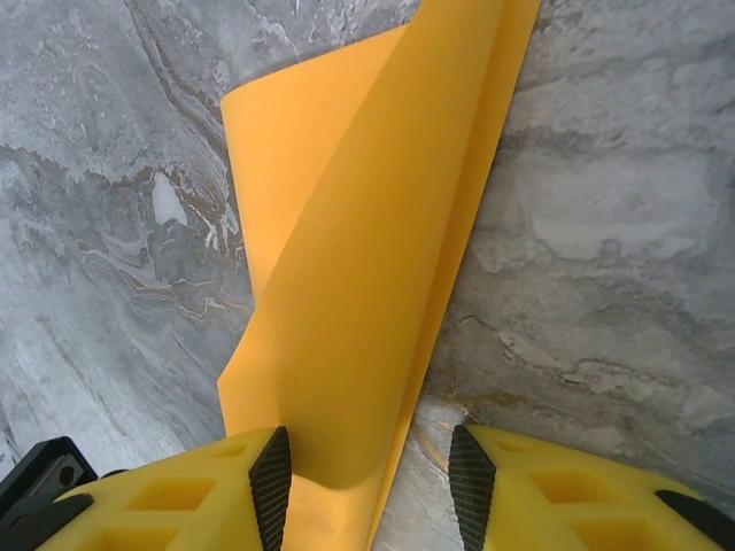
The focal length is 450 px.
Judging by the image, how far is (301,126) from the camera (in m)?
0.09

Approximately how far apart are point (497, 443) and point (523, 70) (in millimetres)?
62

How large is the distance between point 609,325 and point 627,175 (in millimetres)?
23

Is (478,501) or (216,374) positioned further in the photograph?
(216,374)

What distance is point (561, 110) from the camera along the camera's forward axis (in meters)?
0.07

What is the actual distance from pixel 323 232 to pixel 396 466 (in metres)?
0.06

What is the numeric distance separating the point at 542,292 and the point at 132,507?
0.229ft

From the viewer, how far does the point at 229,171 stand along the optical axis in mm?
122

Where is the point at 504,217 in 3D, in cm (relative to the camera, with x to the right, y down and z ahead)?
(2.3, -1.0, 7.5)

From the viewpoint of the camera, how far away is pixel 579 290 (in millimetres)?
70

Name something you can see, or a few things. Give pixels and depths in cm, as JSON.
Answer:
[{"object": "curled paper", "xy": [345, 287], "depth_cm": 9.0}]

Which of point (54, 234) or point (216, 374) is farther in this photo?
point (54, 234)

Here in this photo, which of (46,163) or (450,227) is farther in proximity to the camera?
(46,163)

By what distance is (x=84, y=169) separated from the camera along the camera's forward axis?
0.616ft

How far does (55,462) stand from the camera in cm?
14.7

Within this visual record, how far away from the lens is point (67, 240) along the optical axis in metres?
0.23

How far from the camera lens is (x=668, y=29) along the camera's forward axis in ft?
0.18

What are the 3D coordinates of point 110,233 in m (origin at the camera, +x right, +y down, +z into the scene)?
(-0.108, -0.018, 0.186)
